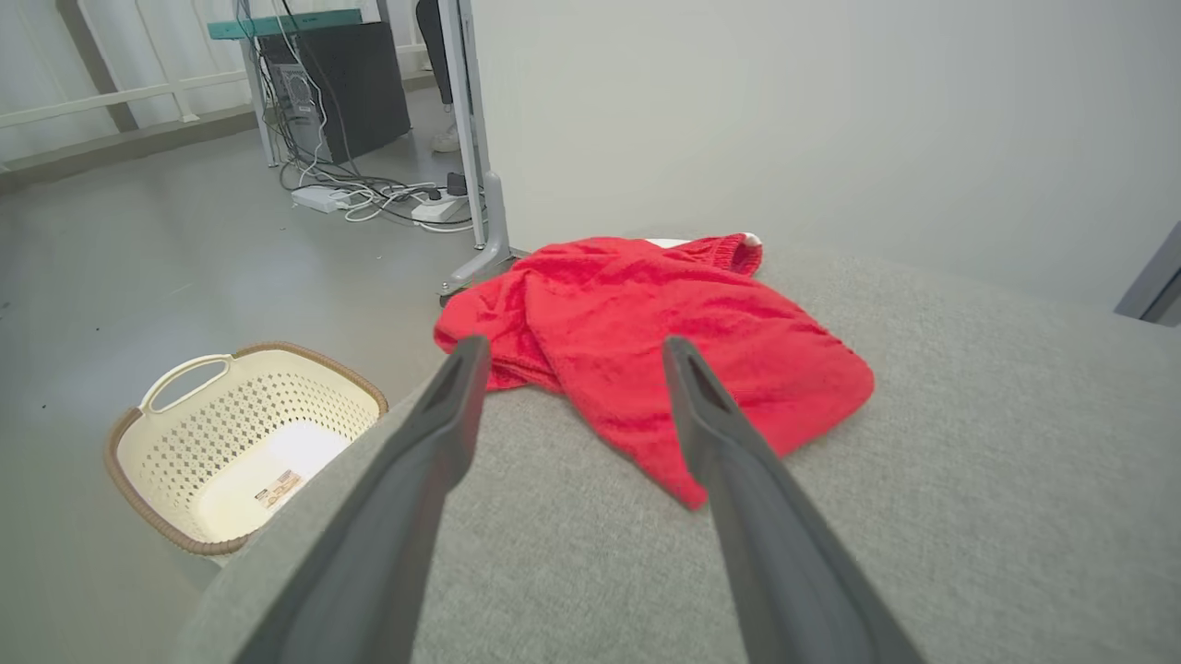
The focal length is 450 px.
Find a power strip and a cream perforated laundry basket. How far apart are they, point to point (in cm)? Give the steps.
Power strip: pixel (323, 198), depth: about 157.2 cm
Cream perforated laundry basket: pixel (244, 442), depth: about 66.2 cm
Gap in the image plane: about 73.8 cm
Depth gap = 157.2 - 66.2 = 91.0 cm
Total distance = sqrt(gap in the image plane^2 + depth gap^2) = sqrt(73.8^2 + 91.0^2) = 117.2 cm
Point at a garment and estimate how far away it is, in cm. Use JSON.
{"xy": [615, 332], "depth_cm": 25.7}
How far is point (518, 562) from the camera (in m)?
0.18
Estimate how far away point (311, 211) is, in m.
1.55
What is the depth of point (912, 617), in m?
0.15
